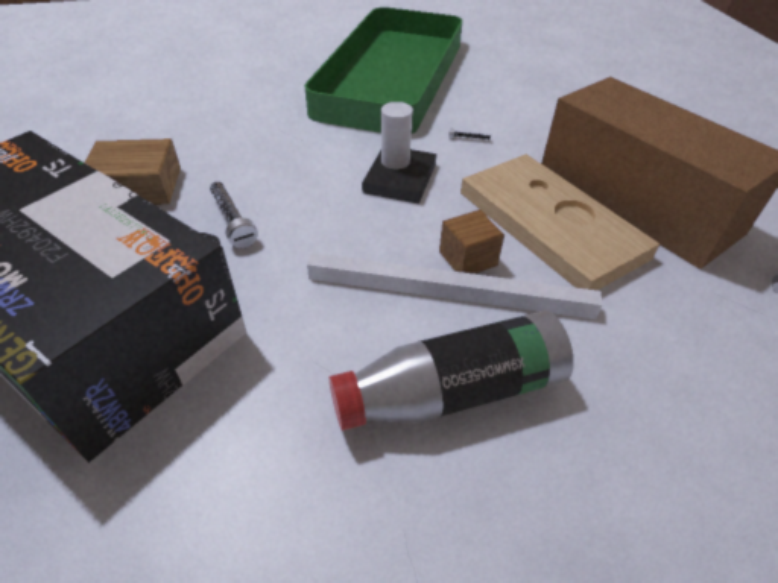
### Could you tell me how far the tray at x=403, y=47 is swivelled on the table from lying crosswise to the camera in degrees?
73 deg

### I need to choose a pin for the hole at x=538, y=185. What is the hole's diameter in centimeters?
1.6cm

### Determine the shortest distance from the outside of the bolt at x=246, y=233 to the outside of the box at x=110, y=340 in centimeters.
4.7cm

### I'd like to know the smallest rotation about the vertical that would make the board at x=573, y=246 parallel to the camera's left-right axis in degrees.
57 deg

